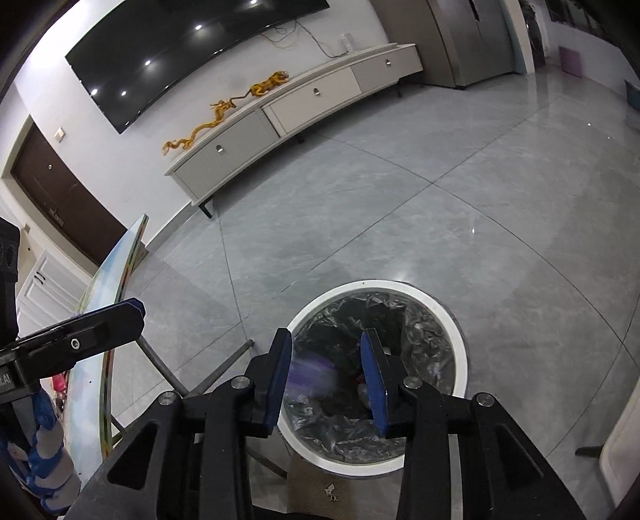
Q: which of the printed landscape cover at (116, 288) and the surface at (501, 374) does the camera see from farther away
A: The surface at (501, 374).
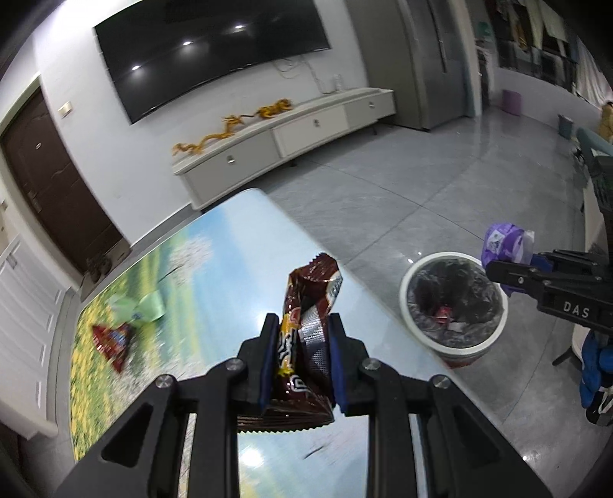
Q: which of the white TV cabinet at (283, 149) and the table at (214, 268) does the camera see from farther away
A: The white TV cabinet.
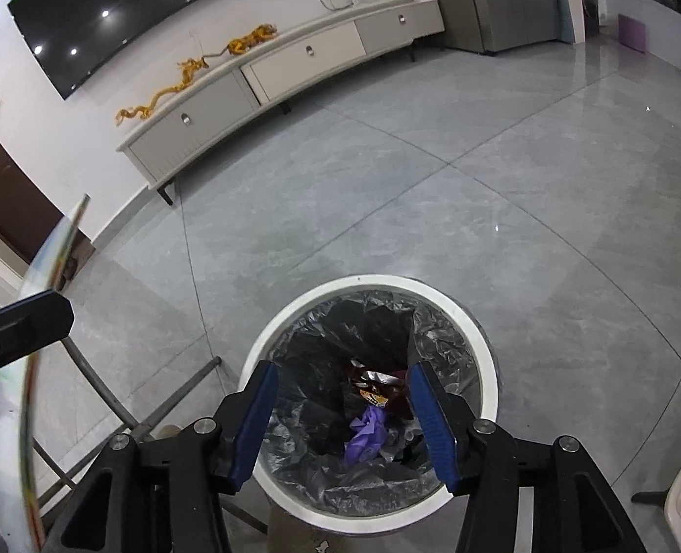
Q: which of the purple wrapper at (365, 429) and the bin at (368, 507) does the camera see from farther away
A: The purple wrapper.
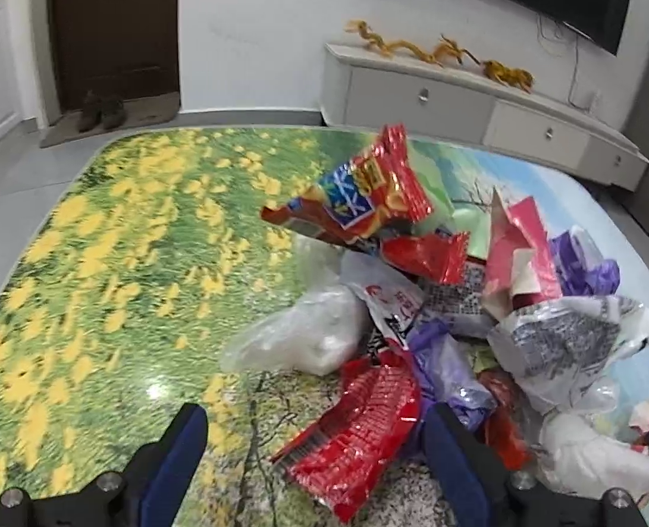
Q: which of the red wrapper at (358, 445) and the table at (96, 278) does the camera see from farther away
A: The table.
